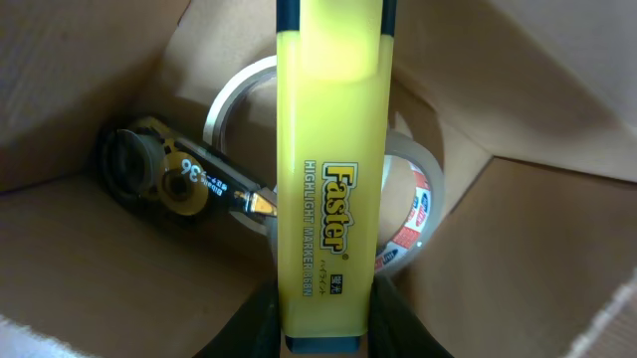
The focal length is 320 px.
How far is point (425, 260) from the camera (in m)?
0.189
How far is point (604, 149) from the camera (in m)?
0.107
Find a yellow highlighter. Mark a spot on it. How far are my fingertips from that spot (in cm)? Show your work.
Where the fingertips would meet: at (318, 293), depth ≈ 9.5 cm
Yellow highlighter: at (334, 33), depth ≈ 6.6 cm
Ahead = object depth − fingertip depth = 6.6 − 9.5 = -2.9 cm
Right of the fingertips ≈ 0.4 cm
Down from the fingertips ≈ -6.4 cm
Total distance = √(ahead² + right² + down²) = √((-2.9)² + 0.4² + (-6.4)²) = 7.0 cm
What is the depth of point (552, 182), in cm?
14.2
